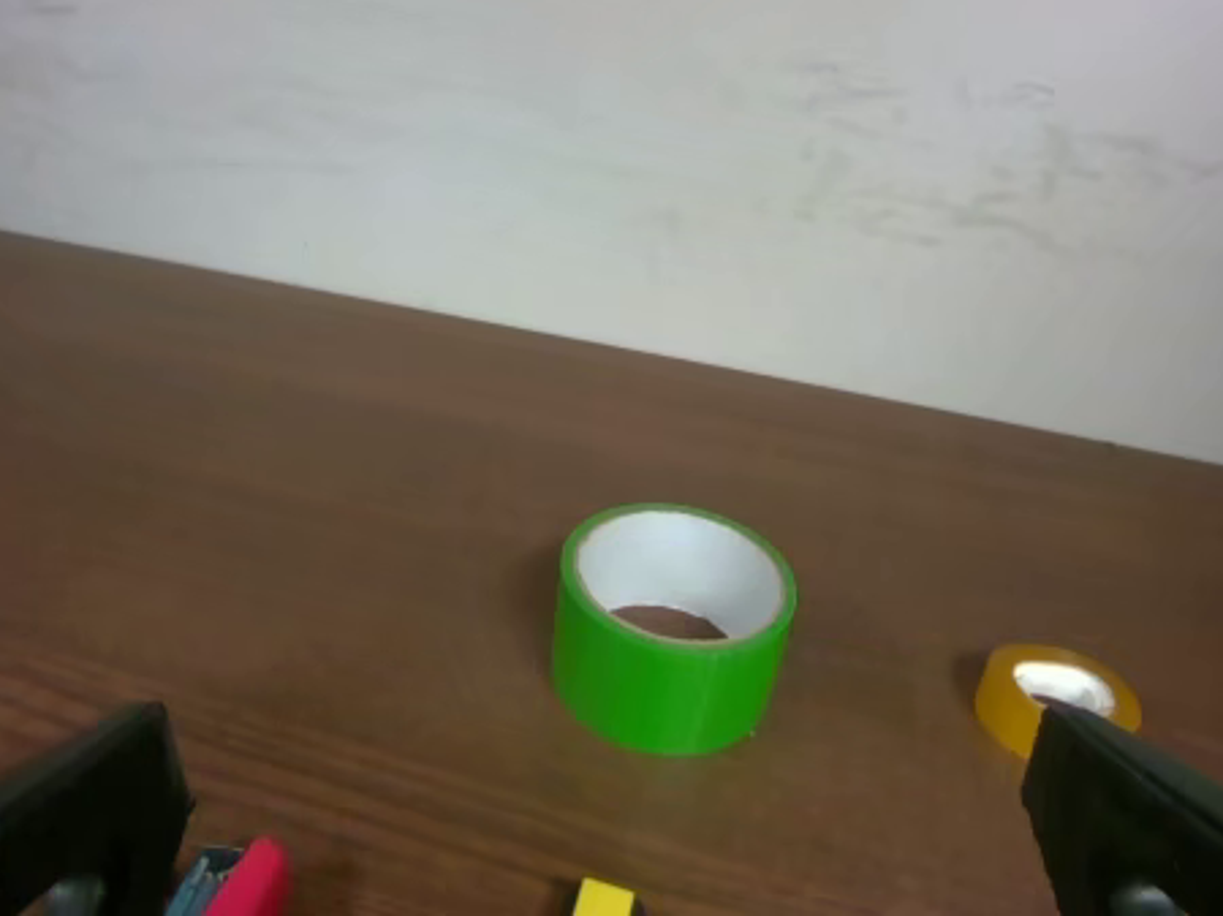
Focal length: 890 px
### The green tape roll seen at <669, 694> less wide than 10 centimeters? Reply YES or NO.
YES

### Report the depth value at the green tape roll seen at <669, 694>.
About 30.5 centimeters

